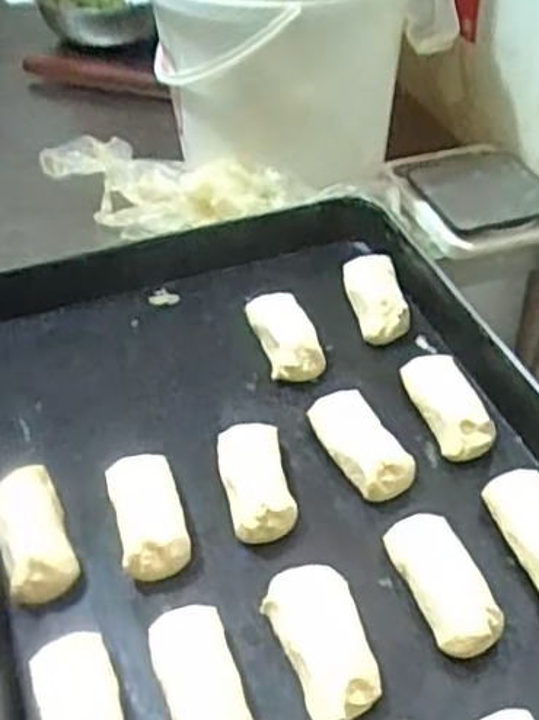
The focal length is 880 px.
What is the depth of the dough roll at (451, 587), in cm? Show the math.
Edges: (409, 516), (484, 653)
Actual span ≈ 9.7 cm
Span in the image = √((484 - 409)² + (653 - 516)²) = 156 px
Distance = focal length × actual span / span in the image = 880 × 9.7 / 156 = 54.7 cm
